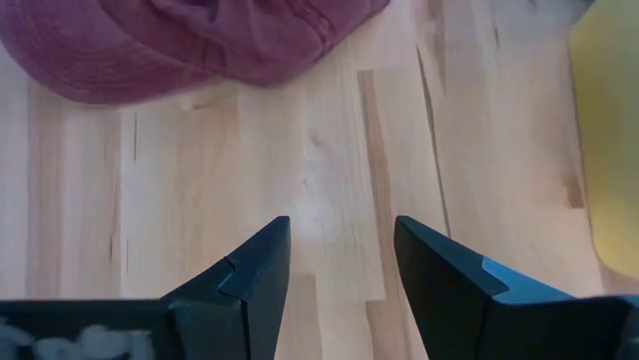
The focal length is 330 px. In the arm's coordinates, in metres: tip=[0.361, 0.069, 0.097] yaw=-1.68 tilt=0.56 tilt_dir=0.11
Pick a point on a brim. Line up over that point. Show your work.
Brim: pixel (67, 44)
Going straight down, the gripper lands at: (357, 239)
Error right in the image: about -0.183 m
Error up in the image: about 0.124 m
Image right, in the arm's axes = (cos(yaw), sin(yaw)) = (cos(-1.68), sin(-1.68)) = (-0.109, -0.994)
Image up, in the arm's axes = (-sin(yaw), cos(yaw)) = (0.994, -0.109)
Move = error right * image right + error up * image up = -0.183 * (-0.109, -0.994) + 0.124 * (0.994, -0.109) = (0.143, 0.168) m
Goal = tip + move = (0.361, 0.069) + (0.143, 0.168) = (0.504, 0.237) m
Distance to move = sqrt(0.143^2 + 0.168^2) = 0.221 m
Lined up to begin with (within 0.02 m)? 0.221 >= 0.02, so no
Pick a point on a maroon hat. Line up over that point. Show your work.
Maroon hat: pixel (114, 51)
Going straight down, the gripper lands at: (357, 239)
Error right in the image: about -0.154 m
Error up in the image: about 0.121 m
Image right, in the arm's axes = (cos(yaw), sin(yaw)) = (cos(-1.68), sin(-1.68)) = (-0.109, -0.994)
Image up, in the arm's axes = (-sin(yaw), cos(yaw)) = (0.994, -0.109)
Move = error right * image right + error up * image up = -0.154 * (-0.109, -0.994) + 0.121 * (0.994, -0.109) = (0.137, 0.140) m
Goal = tip + move = (0.361, 0.069) + (0.137, 0.140) = (0.498, 0.209) m
Distance to move = sqrt(0.137^2 + 0.140^2) = 0.196 m
Lined up to begin with (within 0.02 m)? 0.196 >= 0.02, so no
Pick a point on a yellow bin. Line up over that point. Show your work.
Yellow bin: pixel (604, 34)
Going straight down, the gripper lands at: (357, 239)
Error right in the image: about 0.144 m
Error up in the image: about 0.115 m
Image right, in the arm's axes = (cos(yaw), sin(yaw)) = (cos(-1.68), sin(-1.68)) = (-0.109, -0.994)
Image up, in the arm's axes = (-sin(yaw), cos(yaw)) = (0.994, -0.109)
Move = error right * image right + error up * image up = 0.144 * (-0.109, -0.994) + 0.115 * (0.994, -0.109) = (0.099, -0.156) m
Goal = tip + move = (0.361, 0.069) + (0.099, -0.156) = (0.460, -0.087) m
Distance to move = sqrt(0.099^2 + (-0.156)^2) = 0.185 m
Lined up to begin with (within 0.02 m)? 0.185 >= 0.02, so no
